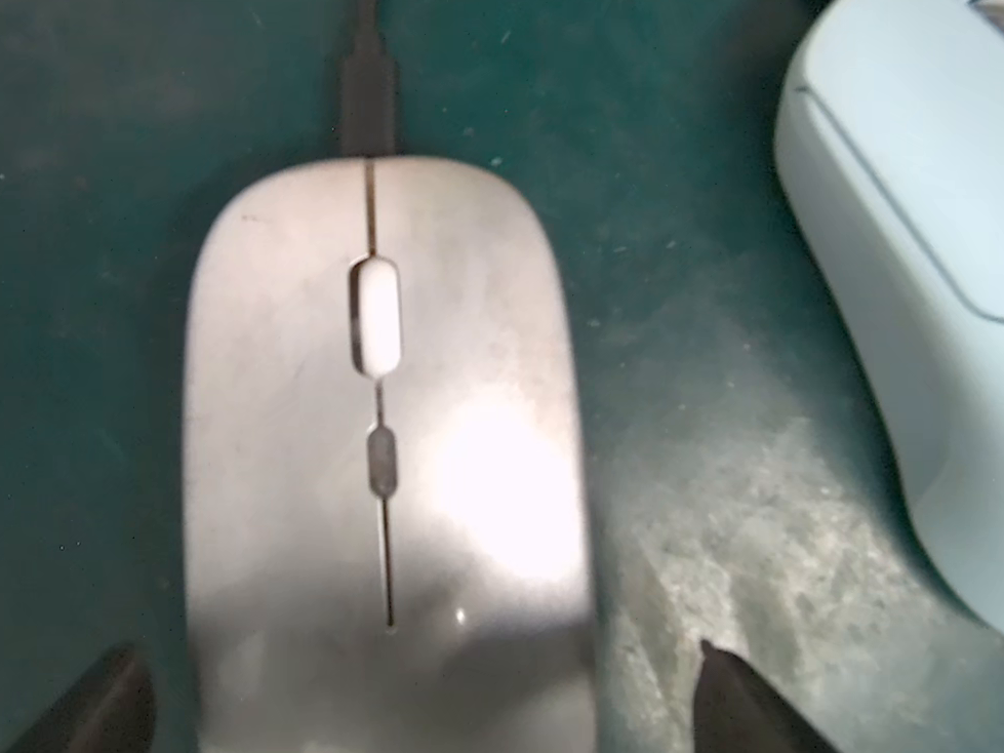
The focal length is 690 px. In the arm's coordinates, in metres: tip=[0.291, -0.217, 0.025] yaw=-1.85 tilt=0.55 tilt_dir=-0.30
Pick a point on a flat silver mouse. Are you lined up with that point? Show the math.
Flat silver mouse: pixel (382, 504)
Spot straight below the gripper: (421, 693)
Gap right in the picture ≈ -0.005 m
Gap up in the picture ≈ 0.025 m
Picture right, in the arm's axes = (cos(yaw), sin(yaw)) = (cos(-1.85), sin(-1.85)) = (-0.276, -0.961)
Picture up, in the arm's axes = (-sin(yaw), cos(yaw)) = (0.961, -0.276)
Move = gap right × picture right + gap up × picture up = -0.005 × (-0.276, -0.961) + 0.025 × (0.961, -0.276) = (0.025, -0.002) m
Target = tip + move = (0.291, -0.217) + (0.025, -0.002) = (0.316, -0.219) m
Length of the move = √(0.025² + (-0.002)²) = 0.025 m
Lined up (within 0.02 m)? 0.025 ≥ 0.02, so no
